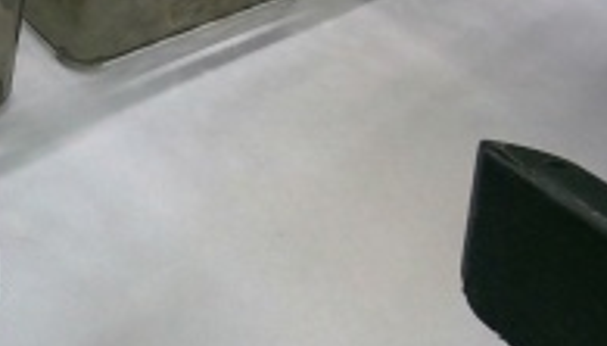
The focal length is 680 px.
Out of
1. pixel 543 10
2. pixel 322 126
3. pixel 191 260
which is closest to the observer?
pixel 191 260

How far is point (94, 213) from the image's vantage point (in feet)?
0.68

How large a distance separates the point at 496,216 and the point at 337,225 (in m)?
0.15

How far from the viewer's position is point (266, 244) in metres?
0.23

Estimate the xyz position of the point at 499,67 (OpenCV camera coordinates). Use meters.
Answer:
(0.101, -0.056, 0.378)

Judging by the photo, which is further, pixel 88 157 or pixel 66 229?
pixel 88 157

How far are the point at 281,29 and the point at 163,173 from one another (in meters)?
0.12

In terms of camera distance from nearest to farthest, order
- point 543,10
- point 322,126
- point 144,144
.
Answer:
1. point 144,144
2. point 322,126
3. point 543,10

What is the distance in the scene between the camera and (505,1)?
17.50 inches

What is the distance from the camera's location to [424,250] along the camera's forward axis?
25.6 cm

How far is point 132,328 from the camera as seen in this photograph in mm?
185

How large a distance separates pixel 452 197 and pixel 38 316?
0.17 m

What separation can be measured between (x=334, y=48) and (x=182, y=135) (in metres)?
0.11

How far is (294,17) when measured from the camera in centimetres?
33.4

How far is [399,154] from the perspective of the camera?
0.29 metres

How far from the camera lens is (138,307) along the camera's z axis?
0.625 ft

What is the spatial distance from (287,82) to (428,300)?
0.360 ft

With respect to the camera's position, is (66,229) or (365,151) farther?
(365,151)

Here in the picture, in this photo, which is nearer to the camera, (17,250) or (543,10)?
(17,250)

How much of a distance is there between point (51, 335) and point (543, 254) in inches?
5.12

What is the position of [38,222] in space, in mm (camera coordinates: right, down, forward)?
(-80, 15, 195)

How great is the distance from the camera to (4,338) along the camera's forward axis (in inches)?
6.59

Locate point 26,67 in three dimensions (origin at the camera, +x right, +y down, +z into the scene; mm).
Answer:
(-103, -39, 237)
